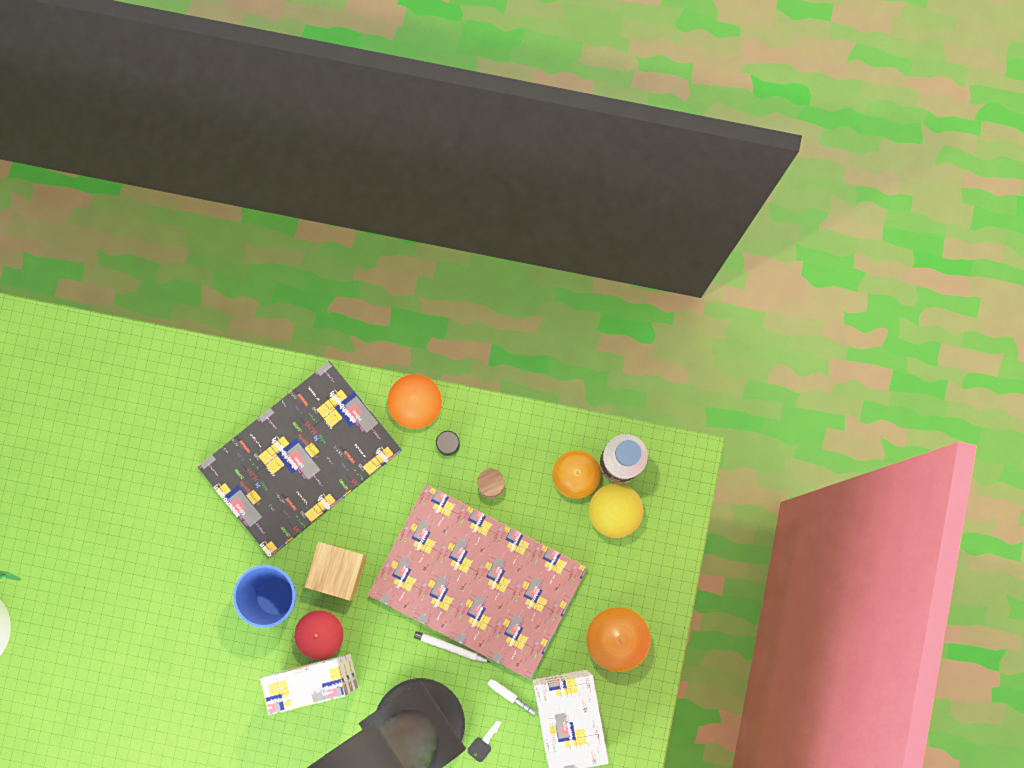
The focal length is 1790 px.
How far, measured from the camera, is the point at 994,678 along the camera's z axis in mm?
3116

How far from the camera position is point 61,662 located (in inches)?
86.34

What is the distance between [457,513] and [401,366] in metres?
1.003

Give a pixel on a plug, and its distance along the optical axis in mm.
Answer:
(510,696), 2181 mm

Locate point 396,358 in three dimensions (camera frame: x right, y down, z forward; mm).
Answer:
(-205, -45, 3176)

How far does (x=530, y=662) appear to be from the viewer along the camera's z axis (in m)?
2.177

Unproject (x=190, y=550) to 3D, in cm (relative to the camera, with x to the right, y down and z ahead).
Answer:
(-39.8, 20.6, 221.0)

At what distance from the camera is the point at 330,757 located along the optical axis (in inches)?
56.83

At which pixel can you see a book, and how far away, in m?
(477, 581), 2.188 m

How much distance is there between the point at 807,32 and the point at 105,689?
1.797m

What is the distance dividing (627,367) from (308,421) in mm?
1066

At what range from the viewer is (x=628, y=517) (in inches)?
84.87

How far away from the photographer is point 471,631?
2.181 meters

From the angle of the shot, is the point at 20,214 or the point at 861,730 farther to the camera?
the point at 20,214

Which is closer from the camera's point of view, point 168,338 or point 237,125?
point 168,338

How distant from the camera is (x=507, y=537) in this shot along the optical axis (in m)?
2.194

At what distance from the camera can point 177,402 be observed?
87.87 inches

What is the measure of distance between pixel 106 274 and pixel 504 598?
131.6 cm

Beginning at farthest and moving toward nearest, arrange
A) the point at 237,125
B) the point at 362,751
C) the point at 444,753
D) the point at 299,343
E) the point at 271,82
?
the point at 299,343 > the point at 237,125 > the point at 271,82 > the point at 444,753 > the point at 362,751
